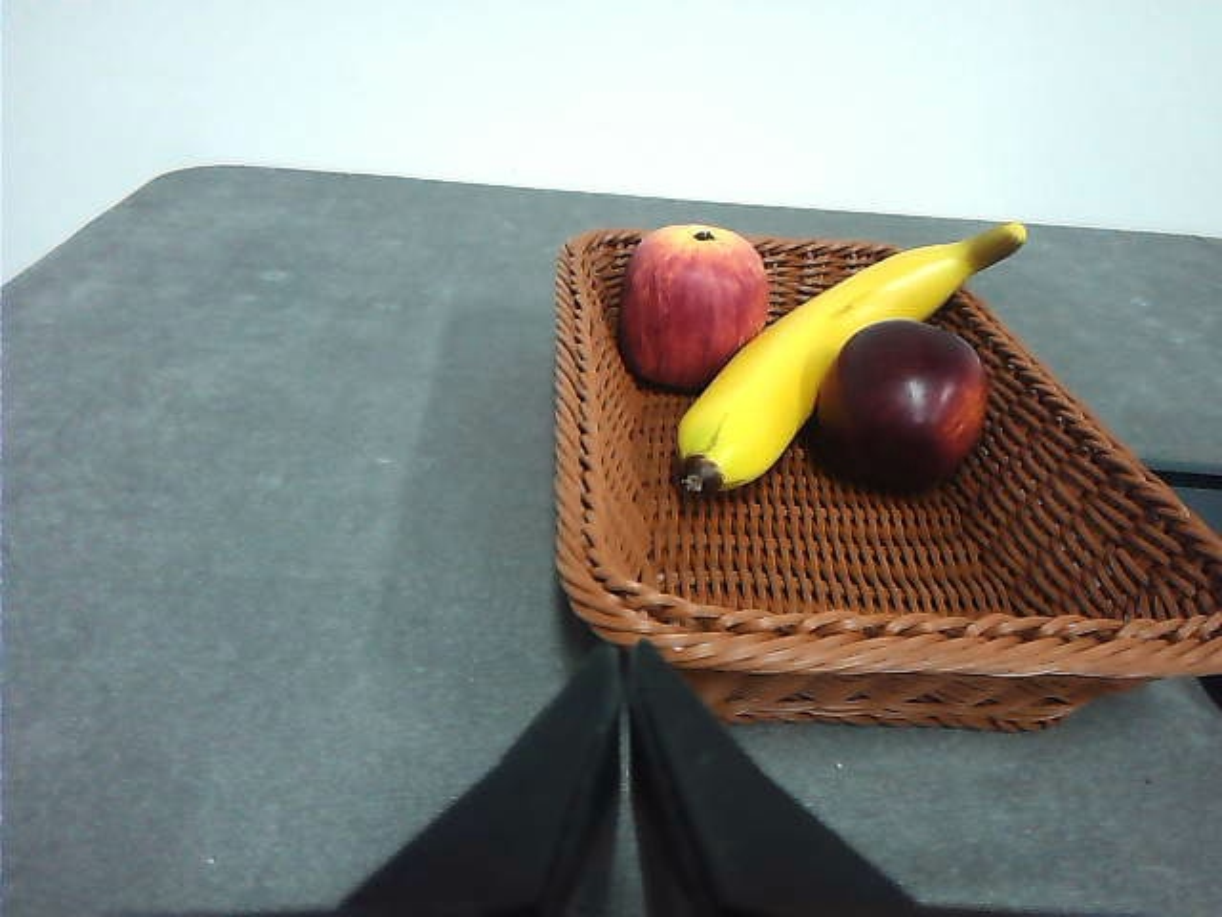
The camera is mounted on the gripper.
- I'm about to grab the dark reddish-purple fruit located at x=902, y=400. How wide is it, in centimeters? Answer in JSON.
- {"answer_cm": 6.4}
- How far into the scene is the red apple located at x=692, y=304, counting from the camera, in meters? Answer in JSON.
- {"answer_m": 0.381}
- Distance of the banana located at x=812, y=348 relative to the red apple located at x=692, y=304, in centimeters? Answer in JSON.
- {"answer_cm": 5.6}
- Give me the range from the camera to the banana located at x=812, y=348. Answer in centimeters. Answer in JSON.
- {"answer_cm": 37.0}
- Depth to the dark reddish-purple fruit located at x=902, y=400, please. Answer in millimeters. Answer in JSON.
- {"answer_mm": 328}
